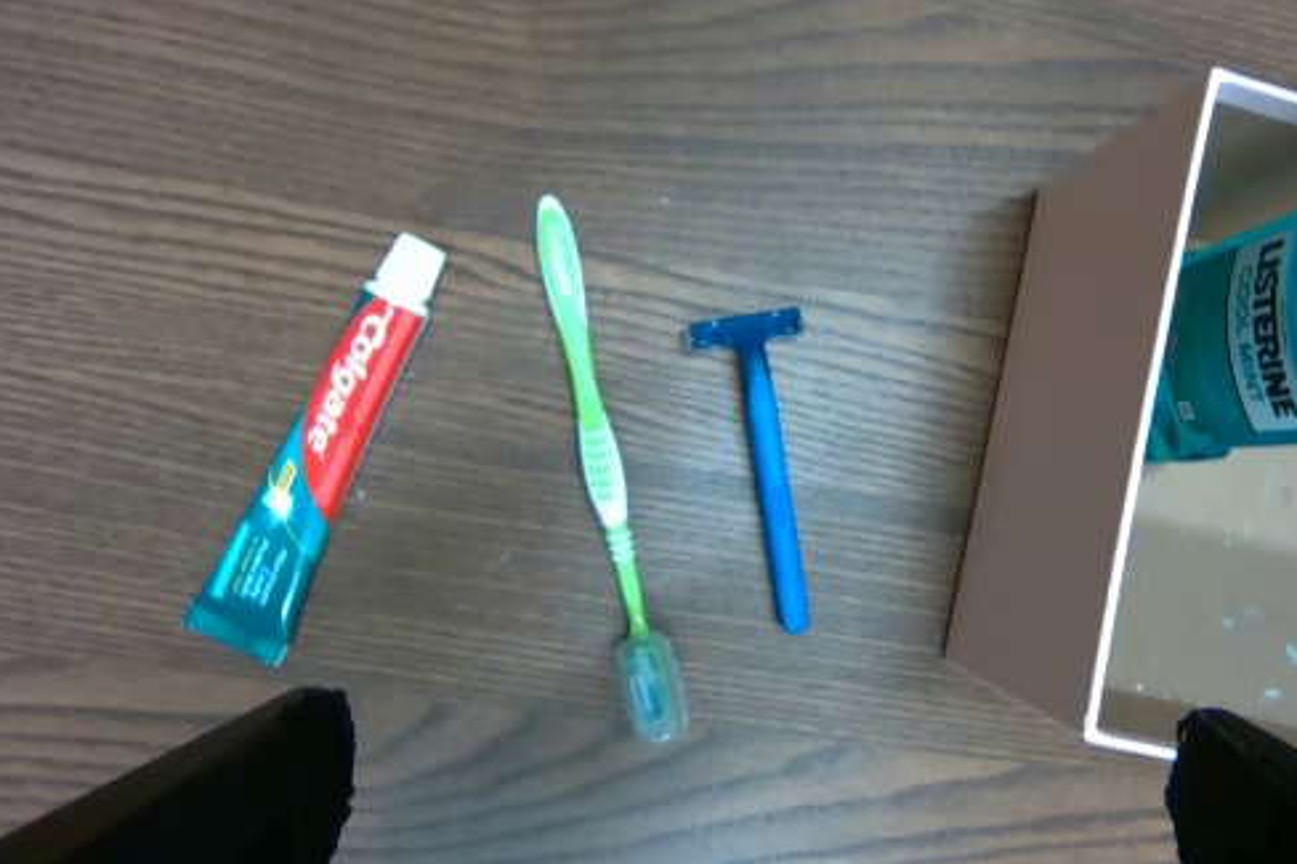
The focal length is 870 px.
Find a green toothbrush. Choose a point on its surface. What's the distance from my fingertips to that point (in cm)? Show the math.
Where the fingertips would meet: at (748, 741), depth: about 9.5 cm
Green toothbrush: at (644, 655), depth: about 28.2 cm
Forward = object depth - fingertip depth = 28.2 - 9.5 = 18.7 cm
Right of the fingertips: about -3.6 cm
Down from the fingertips: about 3.8 cm
Distance = sqrt(forward^2 + right^2 + down^2) = sqrt(18.7^2 + (-3.6)^2 + 3.8^2) = 19.4 cm
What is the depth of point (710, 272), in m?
0.313
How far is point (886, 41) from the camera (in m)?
0.329
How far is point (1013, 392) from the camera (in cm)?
31.2
